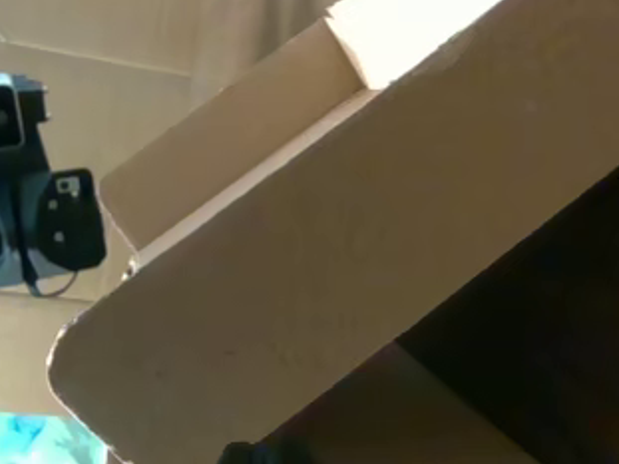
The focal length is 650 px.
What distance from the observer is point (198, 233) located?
94 mm

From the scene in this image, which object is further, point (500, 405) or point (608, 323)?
point (500, 405)

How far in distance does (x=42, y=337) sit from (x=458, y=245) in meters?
1.029

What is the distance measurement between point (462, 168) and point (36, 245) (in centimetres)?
30.8

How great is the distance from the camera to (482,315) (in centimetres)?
19.7

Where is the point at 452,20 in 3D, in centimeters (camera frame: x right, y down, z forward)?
(4.0, -6.0, 18.8)

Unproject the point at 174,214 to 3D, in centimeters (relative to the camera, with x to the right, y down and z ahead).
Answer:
(-6.0, -0.8, 28.3)

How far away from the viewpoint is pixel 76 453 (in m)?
1.091

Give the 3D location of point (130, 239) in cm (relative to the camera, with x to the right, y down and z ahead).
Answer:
(-8.0, 0.4, 28.2)

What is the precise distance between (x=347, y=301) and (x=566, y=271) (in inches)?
3.28

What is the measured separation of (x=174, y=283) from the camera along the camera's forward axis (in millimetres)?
94

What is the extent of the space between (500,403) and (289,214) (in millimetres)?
114

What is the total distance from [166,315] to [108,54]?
96.1 cm

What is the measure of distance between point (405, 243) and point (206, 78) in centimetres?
77.2

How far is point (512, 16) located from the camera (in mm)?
102

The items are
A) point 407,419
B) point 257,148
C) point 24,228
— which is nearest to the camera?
point 407,419

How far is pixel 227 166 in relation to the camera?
0.284 meters

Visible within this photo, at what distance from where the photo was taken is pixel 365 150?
0.099 meters

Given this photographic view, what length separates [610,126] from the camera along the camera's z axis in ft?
0.375

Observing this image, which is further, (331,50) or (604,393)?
(331,50)

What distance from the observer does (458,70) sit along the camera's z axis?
101mm

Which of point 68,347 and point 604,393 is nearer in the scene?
point 68,347

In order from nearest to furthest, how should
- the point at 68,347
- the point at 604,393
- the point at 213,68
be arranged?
1. the point at 68,347
2. the point at 604,393
3. the point at 213,68
